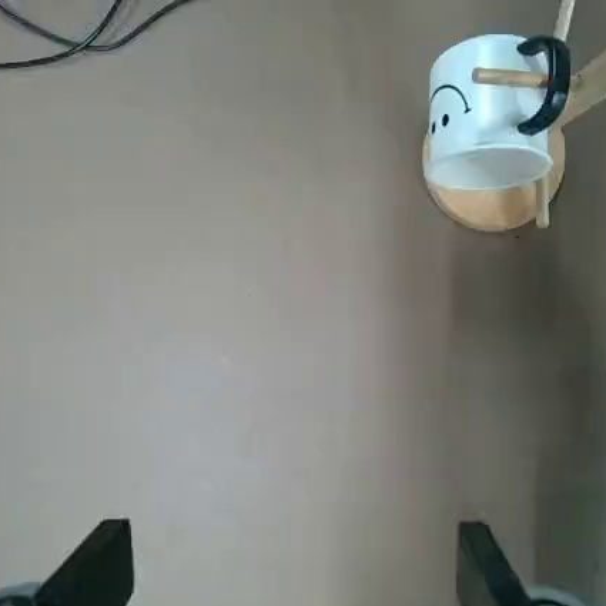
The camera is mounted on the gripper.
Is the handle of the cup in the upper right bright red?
No, the handle of the cup is black.
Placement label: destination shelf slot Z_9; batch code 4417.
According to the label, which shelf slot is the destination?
The destination shelf slot is Z_9.
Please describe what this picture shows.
A white mug with a black handle and a simple drawn face hangs upside down on a wooden peg stand at the upper right of a plain surface, with black cables at the upper left and two dark gripper fingers at the bottom edge.
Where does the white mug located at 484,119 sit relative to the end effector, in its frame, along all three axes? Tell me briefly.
About 11.2 cm right, 18.0 cm up and 25.0 cm forward.
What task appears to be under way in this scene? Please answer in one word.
Hanging
